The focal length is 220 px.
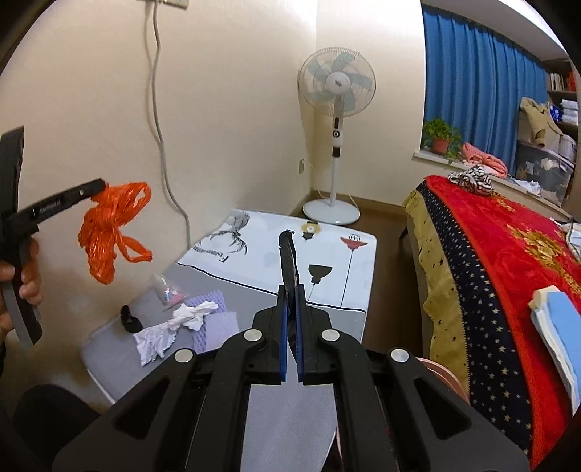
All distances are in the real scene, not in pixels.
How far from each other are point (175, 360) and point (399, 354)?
0.261ft

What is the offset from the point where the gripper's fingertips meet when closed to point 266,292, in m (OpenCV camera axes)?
(-0.052, 0.076, 0.331)

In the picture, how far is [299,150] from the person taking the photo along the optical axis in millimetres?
1293

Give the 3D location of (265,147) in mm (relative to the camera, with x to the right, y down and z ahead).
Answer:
(-105, -388, 896)

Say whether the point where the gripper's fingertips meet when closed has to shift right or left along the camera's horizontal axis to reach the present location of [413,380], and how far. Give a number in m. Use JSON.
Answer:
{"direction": "right", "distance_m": 0.038}

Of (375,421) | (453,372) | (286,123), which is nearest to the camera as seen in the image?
(375,421)

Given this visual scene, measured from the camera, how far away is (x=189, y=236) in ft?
1.886

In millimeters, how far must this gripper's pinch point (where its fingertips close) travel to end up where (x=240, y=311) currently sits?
316

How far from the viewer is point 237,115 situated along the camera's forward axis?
64.5cm

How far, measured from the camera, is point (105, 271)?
0.180 metres

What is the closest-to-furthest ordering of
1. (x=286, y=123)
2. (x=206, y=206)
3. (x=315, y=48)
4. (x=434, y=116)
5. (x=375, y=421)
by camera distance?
(x=375, y=421)
(x=206, y=206)
(x=286, y=123)
(x=315, y=48)
(x=434, y=116)

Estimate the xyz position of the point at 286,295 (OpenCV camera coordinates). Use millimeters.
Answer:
(-2, 30, 114)

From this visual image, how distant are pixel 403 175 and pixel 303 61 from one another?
1.038 meters

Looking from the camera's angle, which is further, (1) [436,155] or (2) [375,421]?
(1) [436,155]

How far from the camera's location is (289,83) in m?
0.954

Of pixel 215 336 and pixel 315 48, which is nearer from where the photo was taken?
pixel 215 336

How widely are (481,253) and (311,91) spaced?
116.4cm

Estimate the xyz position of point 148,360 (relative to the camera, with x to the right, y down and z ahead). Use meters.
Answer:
(-0.242, 0.207, 0.282)

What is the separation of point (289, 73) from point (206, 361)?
123.7 cm

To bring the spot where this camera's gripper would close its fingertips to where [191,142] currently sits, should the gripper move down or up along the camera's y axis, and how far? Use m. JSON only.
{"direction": "up", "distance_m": 0.284}

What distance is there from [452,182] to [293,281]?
103.6 centimetres

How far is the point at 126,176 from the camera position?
347 mm

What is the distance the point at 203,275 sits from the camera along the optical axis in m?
0.497

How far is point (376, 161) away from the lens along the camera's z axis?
1.438 m

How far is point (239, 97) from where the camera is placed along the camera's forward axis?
0.627 meters

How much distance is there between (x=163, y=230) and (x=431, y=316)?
0.738 meters
